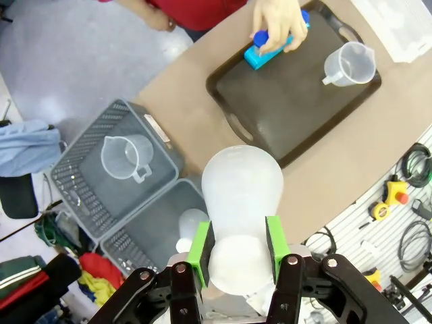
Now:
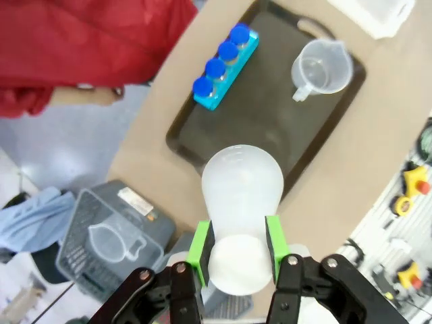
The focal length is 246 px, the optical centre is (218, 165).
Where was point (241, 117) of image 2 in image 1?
[275, 83]
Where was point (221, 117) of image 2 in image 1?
[258, 78]
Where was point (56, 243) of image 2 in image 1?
[29, 174]
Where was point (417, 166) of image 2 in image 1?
[400, 181]
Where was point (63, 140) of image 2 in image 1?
[66, 78]
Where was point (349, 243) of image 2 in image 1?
[325, 232]
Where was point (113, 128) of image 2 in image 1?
[120, 80]
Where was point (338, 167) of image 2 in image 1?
[341, 151]
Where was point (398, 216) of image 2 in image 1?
[375, 220]
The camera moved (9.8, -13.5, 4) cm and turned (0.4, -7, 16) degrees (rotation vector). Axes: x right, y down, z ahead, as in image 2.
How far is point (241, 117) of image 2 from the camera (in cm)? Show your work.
In image 1: (275, 83)
Lens distortion: too large to triangulate
Depth by eye ~ 51.1 cm
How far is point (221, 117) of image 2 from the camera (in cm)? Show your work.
In image 1: (258, 78)
Lens distortion: too large to triangulate
Depth by eye ~ 51.7 cm
